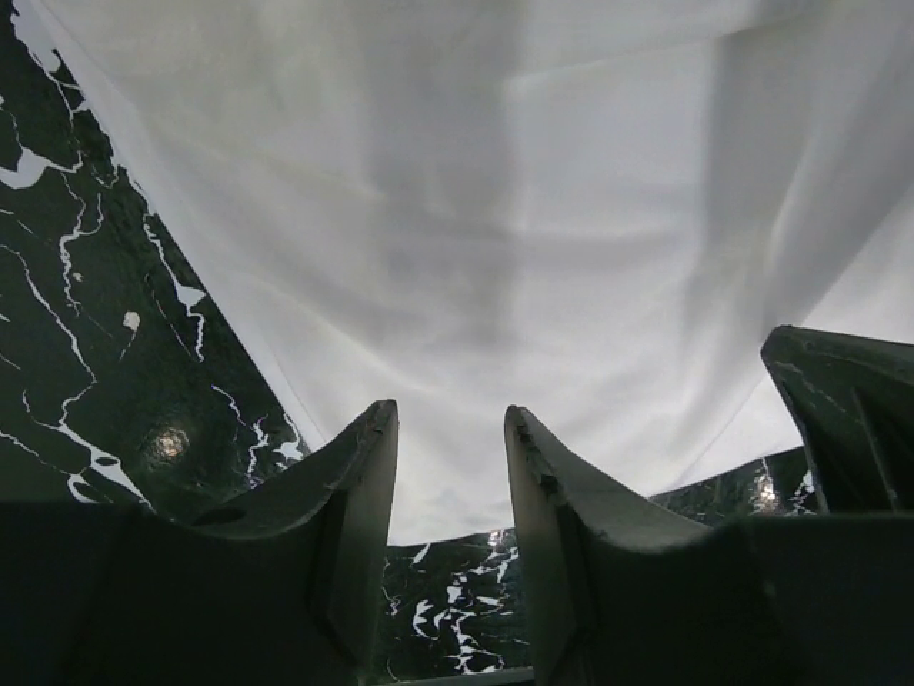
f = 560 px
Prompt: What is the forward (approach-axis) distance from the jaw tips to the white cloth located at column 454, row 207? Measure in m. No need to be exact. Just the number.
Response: 0.04

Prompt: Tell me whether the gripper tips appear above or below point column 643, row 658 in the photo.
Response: above

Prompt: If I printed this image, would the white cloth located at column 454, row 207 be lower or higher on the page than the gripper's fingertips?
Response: higher

